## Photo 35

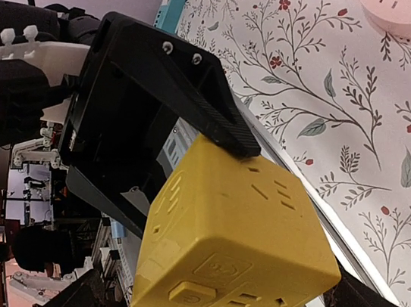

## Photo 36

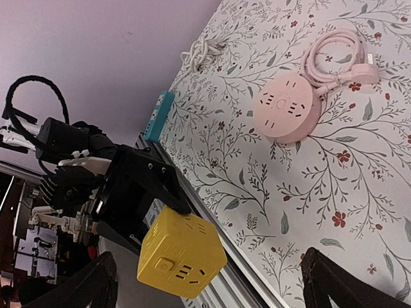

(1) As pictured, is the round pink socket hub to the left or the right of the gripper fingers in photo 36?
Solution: right
